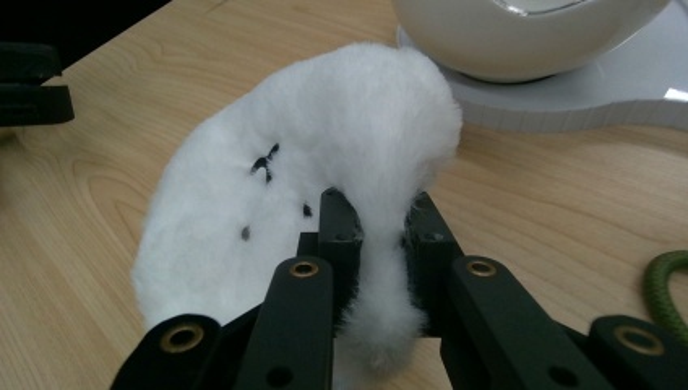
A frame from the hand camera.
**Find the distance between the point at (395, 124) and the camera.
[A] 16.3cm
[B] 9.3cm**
B

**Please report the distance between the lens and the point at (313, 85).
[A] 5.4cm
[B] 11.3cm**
B

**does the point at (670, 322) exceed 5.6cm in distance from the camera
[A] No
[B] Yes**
B

